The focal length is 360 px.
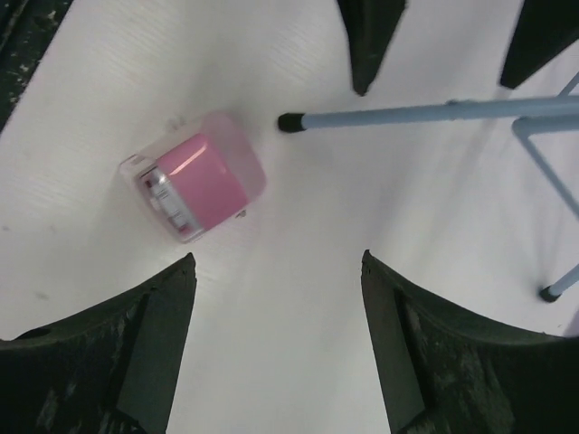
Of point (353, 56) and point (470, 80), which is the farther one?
point (470, 80)

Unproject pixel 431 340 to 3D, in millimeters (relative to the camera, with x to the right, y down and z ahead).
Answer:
(30, 26, 77)

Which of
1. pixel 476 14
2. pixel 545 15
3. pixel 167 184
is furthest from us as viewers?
pixel 476 14

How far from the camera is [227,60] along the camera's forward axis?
33.7cm

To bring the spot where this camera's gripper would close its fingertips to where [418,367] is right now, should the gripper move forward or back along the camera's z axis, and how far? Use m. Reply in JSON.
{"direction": "back", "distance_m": 0.064}

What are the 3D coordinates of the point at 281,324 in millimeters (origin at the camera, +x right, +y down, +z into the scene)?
(-11, 115, 387)

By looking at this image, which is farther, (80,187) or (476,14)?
(476,14)

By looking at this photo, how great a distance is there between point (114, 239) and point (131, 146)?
3.44 inches

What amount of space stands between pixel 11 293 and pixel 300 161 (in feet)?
0.964

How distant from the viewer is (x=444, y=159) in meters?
0.414

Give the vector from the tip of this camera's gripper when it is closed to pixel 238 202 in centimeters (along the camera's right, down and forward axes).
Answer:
(-1.9, -2.7, 1.5)

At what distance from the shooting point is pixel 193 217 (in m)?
0.154

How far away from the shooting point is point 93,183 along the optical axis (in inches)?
12.59

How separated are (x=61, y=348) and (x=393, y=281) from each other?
8.9cm

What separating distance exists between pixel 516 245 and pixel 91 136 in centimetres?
50.5

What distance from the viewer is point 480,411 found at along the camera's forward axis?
0.062m

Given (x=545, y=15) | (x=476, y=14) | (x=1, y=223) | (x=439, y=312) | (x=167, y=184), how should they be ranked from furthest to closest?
(x=476, y=14)
(x=1, y=223)
(x=545, y=15)
(x=167, y=184)
(x=439, y=312)

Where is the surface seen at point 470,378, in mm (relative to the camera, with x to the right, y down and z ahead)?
(31, 27, 60)

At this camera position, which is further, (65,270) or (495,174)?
(495,174)

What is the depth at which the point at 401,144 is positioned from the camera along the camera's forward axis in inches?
15.61

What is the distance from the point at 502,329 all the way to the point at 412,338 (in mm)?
21

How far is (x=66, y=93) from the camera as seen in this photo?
305mm

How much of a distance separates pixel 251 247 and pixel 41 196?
195mm

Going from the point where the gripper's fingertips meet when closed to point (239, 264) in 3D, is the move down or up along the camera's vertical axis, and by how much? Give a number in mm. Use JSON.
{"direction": "down", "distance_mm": 27}

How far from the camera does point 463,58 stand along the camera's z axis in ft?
1.324

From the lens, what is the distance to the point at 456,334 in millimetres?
70

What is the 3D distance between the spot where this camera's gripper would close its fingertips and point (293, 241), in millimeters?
229
